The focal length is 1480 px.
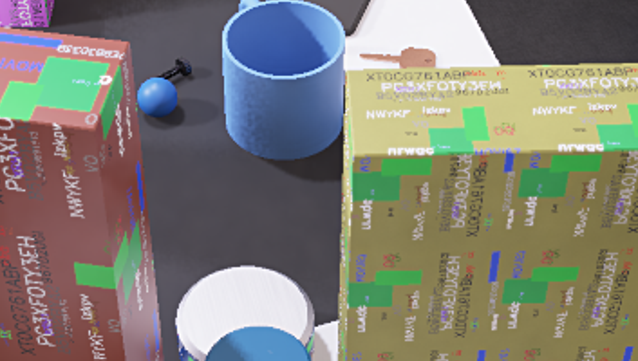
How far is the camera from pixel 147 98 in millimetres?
1063

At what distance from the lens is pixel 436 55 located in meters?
1.135

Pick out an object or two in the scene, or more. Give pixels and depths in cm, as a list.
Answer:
- ball (158, 98): 106.2 cm

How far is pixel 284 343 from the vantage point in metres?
0.772

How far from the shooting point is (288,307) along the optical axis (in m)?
0.912

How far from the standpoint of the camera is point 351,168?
627mm

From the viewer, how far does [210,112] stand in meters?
1.086

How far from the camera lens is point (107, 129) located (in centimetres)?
68.8

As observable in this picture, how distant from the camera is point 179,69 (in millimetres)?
1107
